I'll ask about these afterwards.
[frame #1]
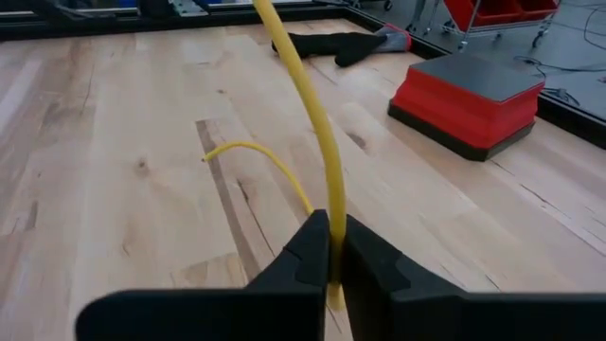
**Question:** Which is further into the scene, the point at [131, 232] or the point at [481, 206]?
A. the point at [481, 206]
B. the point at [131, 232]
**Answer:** A.

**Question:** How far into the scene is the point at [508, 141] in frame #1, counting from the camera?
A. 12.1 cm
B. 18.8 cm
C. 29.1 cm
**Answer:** C.

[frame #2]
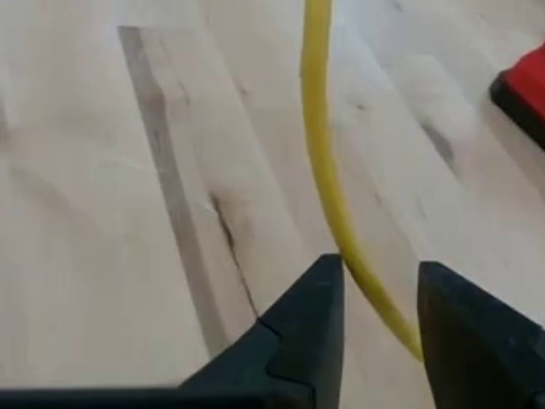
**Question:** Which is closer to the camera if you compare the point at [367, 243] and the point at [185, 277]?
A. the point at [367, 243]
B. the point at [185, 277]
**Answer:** B.

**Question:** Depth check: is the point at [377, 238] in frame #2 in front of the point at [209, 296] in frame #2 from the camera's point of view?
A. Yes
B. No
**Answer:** B.

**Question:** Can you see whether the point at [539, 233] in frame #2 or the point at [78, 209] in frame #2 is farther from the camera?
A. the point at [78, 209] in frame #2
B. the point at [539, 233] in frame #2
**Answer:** B.

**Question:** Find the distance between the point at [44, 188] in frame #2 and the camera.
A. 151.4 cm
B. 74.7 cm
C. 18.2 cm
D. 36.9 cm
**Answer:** C.

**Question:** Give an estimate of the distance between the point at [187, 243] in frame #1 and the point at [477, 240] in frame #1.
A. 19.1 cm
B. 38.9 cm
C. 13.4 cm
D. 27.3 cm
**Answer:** A.

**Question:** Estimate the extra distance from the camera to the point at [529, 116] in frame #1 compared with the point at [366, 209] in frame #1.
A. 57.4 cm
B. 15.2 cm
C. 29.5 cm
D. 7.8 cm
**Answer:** D.

